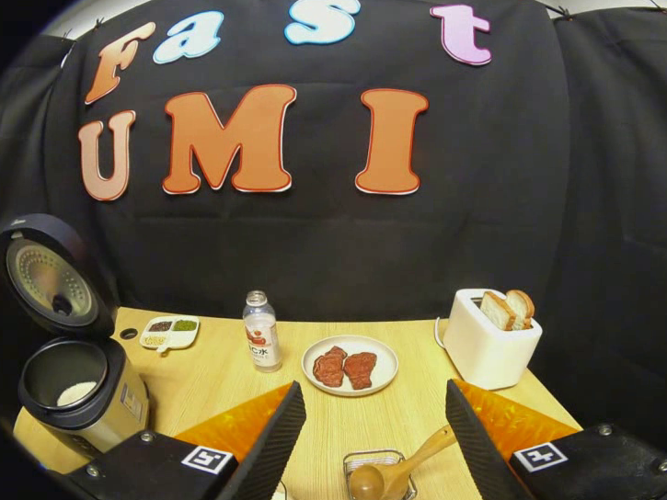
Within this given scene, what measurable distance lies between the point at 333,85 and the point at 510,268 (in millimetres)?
715

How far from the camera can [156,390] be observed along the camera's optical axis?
17.29 inches

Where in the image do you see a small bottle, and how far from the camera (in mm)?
(260, 332), 498 mm

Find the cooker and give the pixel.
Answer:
(81, 401)

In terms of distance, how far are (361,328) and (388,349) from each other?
0.14 metres

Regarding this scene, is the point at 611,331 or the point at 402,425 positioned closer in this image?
the point at 402,425

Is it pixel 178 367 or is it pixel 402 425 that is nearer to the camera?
pixel 402 425

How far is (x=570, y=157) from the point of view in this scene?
639 millimetres

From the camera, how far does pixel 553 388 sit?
614 millimetres

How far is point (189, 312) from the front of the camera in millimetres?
787

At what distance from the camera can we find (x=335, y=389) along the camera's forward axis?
1.504ft

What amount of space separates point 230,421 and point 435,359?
0.55m

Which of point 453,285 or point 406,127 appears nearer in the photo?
point 406,127

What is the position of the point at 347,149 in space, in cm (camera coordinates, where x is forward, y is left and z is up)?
(63.7, -2.7, 26.0)

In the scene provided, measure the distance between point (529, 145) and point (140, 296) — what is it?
124.2cm

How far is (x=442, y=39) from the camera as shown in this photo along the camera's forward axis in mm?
539

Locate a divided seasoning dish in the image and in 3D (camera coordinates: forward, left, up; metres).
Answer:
(169, 332), at (0.623, 0.410, -0.223)

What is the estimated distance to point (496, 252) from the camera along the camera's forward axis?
704 mm

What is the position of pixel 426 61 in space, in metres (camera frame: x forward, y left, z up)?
(0.561, -0.209, 0.533)

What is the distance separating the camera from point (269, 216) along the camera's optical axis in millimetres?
692
